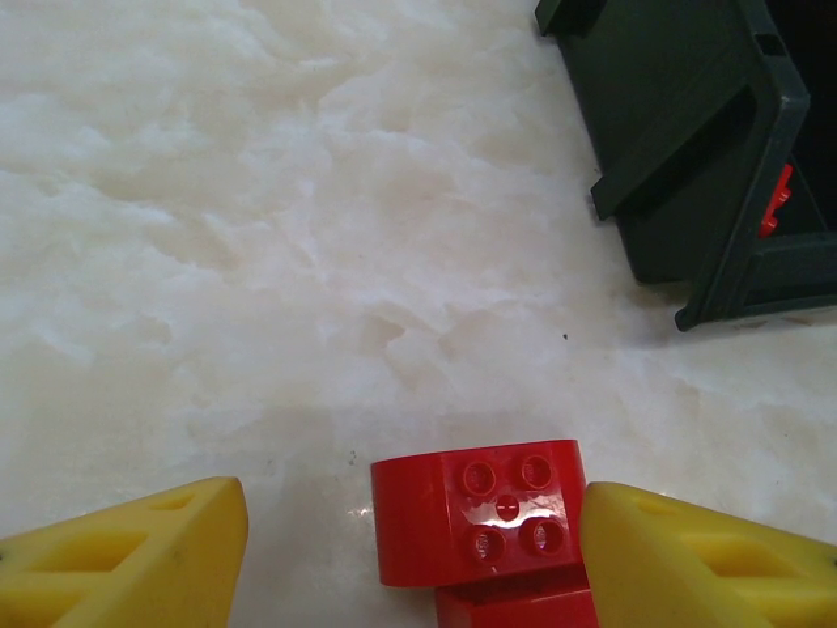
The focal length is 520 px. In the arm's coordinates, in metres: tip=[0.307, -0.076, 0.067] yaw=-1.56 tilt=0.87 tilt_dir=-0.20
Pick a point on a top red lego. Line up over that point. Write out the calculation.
Top red lego: at (476, 509)
Spot straight below the gripper: (367, 514)
Gap right in the picture ≈ 0.025 m
Gap up in the picture ≈ 0.001 m
Picture right, in the arm's axes = (cos(yaw), sin(yaw)) = (cos(-1.56), sin(-1.56)) = (0.011, -1.000)
Picture up, in the arm's axes = (-sin(yaw), cos(yaw)) = (1.000, 0.011)
Move = gap right · picture right + gap up · picture up = 0.025 · (0.011, -1.000) + 0.001 · (1.000, 0.011) = (0.001, -0.025) m
New position = tip + move = (0.307, -0.076) + (0.001, -0.025) = (0.308, -0.101) m
Distance to move = √(0.001² + (-0.025)²) = 0.025 m
Lined up before the move (within 0.02 m)? 0.025 ≥ 0.02, so no
